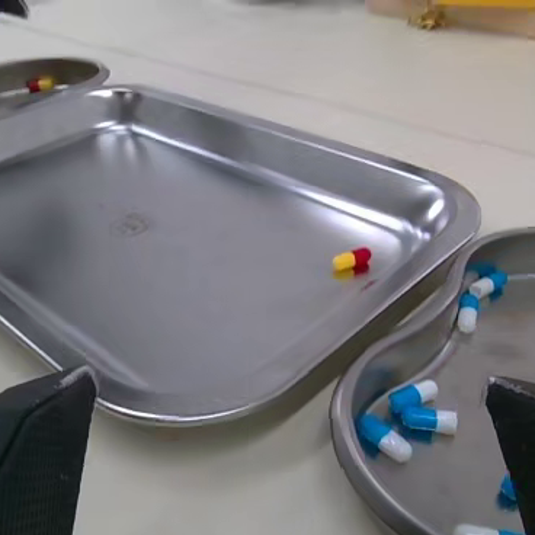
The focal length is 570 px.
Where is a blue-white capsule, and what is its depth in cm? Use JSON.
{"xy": [425, 420], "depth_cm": 18.8}
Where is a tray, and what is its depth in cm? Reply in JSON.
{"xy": [150, 233], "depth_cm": 30.2}
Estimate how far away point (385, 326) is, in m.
0.22
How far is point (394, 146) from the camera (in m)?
0.38
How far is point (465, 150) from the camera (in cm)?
37.1
